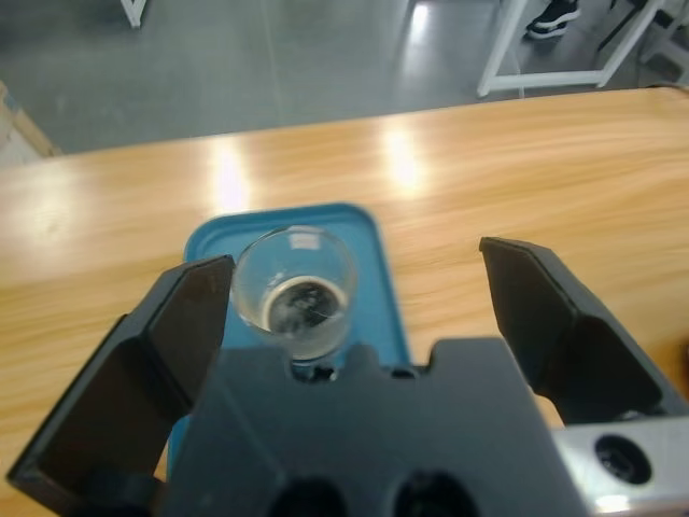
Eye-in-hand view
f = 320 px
Is point (404, 59) nearer to the point the photo was taken from than point (151, 163)?
[A] No [B] Yes

A

Find the distance between point (152, 450) and the camera.
[A] 161 millimetres [B] 110 millimetres [C] 236 millimetres [D] 75 millimetres

D

Is point (329, 50) nearer the camera than point (482, 270) is?
[A] Yes [B] No

B

Point (81, 226) is how far from the camera?
[A] 67 millimetres [B] 141 millimetres [C] 298 millimetres [D] 630 millimetres

C

